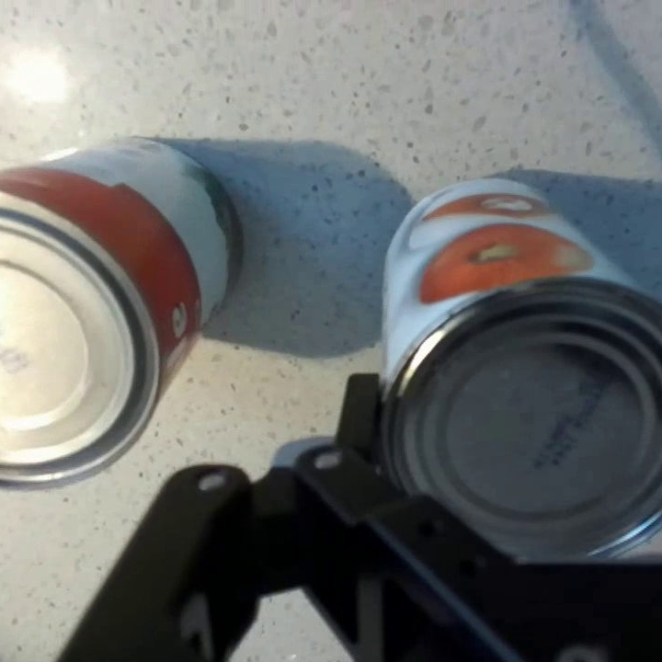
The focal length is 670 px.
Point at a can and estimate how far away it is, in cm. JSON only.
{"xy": [23, 288], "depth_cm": 15.2}
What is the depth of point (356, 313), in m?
0.274
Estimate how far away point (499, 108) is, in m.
0.248
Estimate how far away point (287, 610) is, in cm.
33.5
